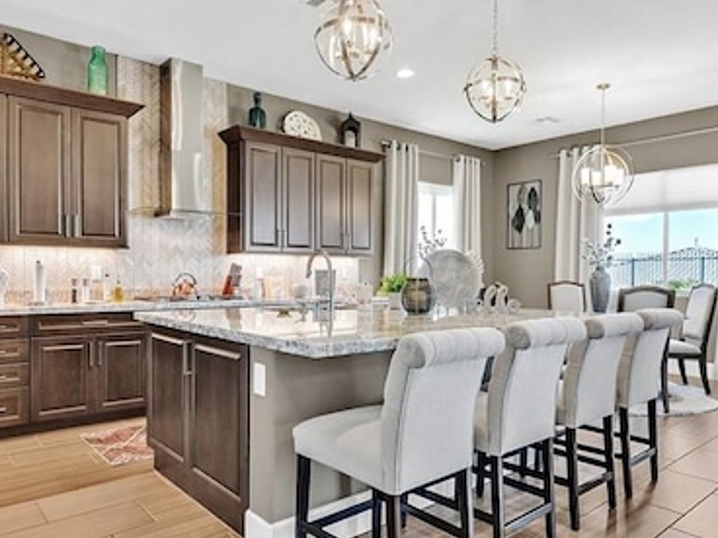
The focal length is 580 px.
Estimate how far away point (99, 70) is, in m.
4.625
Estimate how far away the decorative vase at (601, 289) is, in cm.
481.2
